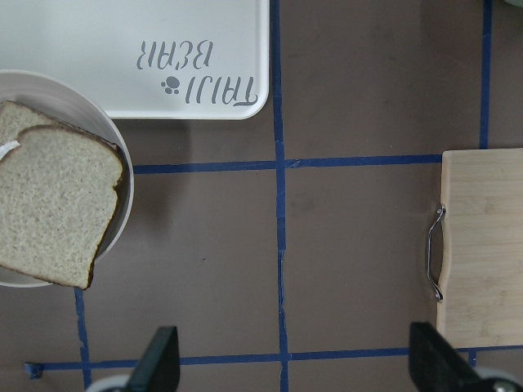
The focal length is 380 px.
Say the move that gets the fingers lined up with the plate @ (42,93). (Unit: cm) Round it. Answer in JSON. Count right and down as positive.
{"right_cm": -21, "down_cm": -13}

In gripper-forward terms, how far away is the plate @ (42,93) from the tips, in cm? Round it. Answer in JSON.
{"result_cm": 19}

